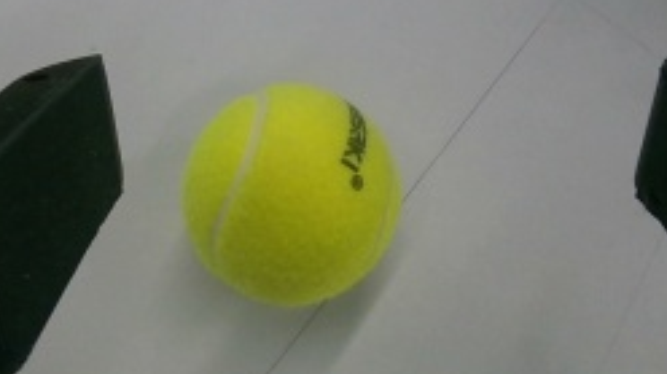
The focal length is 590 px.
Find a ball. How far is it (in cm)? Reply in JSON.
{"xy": [291, 192], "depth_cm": 15.1}
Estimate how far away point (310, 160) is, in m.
0.153
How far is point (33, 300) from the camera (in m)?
0.072
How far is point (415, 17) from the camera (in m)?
0.269
